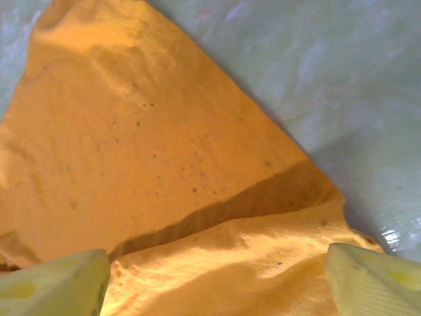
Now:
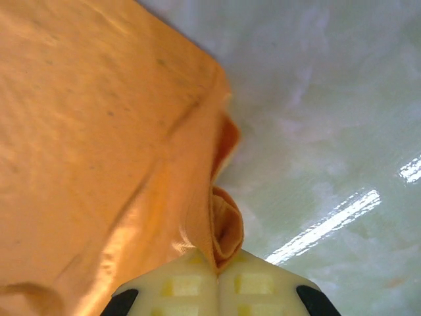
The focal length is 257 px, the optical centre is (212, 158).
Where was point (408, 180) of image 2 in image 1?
out of view
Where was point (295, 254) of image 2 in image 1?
out of view
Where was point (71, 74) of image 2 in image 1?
[159, 142]
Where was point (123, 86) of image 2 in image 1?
[216, 171]
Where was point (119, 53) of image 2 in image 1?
[219, 140]
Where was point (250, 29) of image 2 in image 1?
[376, 165]
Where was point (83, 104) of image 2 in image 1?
[165, 172]
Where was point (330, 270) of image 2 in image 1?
out of view
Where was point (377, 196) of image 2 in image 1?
out of view
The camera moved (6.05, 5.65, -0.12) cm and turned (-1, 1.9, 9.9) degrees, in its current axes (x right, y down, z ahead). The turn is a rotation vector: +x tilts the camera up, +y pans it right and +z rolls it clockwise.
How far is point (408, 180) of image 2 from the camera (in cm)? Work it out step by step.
Same point in image 1: out of view, so can't triangulate
Depth by eye ≈ 12.8 cm
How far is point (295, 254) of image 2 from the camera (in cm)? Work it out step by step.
Same point in image 1: out of view, so can't triangulate
Depth by eye ≈ 16.6 cm
